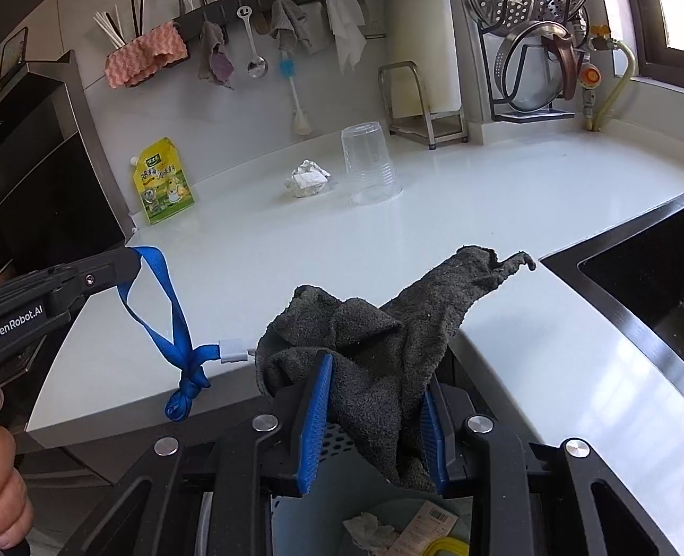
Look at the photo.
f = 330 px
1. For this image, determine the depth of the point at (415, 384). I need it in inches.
3.8 in or so.
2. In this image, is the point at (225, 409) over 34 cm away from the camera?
no
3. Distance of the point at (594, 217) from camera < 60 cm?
yes
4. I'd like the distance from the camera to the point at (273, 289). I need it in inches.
I'd estimate 11.6 in.
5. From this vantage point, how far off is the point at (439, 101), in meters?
Maybe 0.453 m.
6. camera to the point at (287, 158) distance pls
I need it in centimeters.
69.4 cm, roughly.
